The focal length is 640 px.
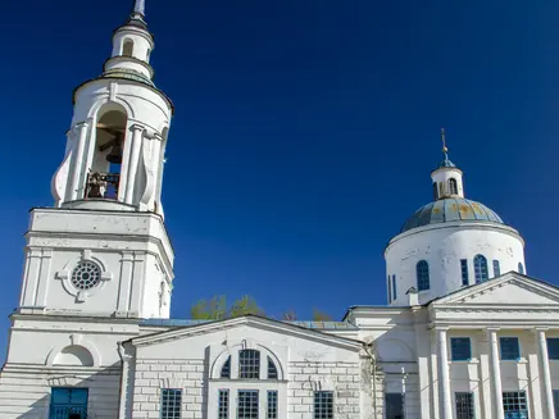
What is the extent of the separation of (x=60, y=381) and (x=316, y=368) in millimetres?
10264

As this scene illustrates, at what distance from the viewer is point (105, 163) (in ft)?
107

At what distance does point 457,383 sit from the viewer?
28068 mm

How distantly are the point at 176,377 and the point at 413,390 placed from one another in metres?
10.5

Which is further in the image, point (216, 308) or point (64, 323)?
point (216, 308)

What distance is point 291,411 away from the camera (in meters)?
25.0

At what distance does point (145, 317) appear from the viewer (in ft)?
92.0

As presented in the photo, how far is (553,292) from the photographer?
2880 centimetres

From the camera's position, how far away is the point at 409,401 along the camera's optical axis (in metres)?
27.8

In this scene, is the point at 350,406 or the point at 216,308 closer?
the point at 350,406

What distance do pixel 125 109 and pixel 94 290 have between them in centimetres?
871

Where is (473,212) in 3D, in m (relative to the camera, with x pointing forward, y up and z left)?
(34.15, -0.14, -10.57)

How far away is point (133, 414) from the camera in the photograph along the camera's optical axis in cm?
2445

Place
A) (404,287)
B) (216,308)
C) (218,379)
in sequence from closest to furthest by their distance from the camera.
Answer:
1. (218,379)
2. (404,287)
3. (216,308)

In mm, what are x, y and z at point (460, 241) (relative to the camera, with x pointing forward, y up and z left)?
(33200, -1697, -9595)

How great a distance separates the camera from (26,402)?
25575 mm

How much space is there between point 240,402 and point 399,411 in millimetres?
7410

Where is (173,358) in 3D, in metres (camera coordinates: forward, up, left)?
(25.43, -5.91, 4.19)

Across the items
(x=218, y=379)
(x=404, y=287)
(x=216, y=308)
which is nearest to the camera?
(x=218, y=379)

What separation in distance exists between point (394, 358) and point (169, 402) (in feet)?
33.7

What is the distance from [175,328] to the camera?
26.3m

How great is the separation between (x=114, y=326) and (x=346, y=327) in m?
10.1

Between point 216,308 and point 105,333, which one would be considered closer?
point 105,333
